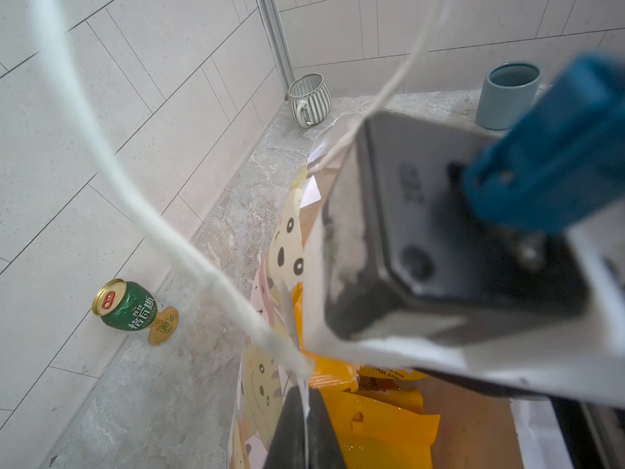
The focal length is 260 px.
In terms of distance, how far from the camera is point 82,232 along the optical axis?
15.32 inches

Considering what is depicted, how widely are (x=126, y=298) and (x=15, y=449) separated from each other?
0.270 metres

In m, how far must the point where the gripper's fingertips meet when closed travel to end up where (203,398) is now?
0.343

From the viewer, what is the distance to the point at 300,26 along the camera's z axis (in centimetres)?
68.1

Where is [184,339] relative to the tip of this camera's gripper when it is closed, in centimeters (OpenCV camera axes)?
(-20.6, 10.6, 32.3)

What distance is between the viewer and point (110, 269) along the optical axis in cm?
43.0

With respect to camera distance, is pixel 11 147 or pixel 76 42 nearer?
pixel 11 147

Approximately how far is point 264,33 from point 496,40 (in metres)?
0.520

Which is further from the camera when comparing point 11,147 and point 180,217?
point 180,217

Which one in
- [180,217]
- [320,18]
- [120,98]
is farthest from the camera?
[320,18]

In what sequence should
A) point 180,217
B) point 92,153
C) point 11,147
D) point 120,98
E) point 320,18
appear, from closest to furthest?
point 11,147, point 92,153, point 120,98, point 180,217, point 320,18

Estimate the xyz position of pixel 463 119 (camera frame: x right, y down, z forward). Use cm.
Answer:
(29.4, -20.9, 54.1)

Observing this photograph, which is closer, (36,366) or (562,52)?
(36,366)

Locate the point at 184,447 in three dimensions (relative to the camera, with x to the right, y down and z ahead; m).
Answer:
(-0.170, 0.264, 0.324)

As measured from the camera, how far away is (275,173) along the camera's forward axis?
0.594 m

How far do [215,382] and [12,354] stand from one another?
279mm

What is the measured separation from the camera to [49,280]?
359 millimetres

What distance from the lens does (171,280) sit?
0.494m

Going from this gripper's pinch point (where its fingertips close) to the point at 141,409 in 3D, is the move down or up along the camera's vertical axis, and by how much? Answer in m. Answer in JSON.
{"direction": "down", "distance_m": 0.189}

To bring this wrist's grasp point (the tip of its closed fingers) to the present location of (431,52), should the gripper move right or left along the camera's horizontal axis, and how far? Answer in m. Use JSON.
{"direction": "right", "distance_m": 0.275}

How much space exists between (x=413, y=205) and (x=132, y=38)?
1.826 feet

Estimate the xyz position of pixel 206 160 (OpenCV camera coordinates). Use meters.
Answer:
(-0.238, -0.152, 0.576)

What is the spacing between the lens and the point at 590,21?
518 mm

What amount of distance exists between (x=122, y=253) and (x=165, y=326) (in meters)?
0.151

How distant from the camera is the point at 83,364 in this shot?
0.408m

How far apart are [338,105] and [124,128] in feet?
1.558

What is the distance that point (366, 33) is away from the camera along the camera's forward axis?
646 millimetres
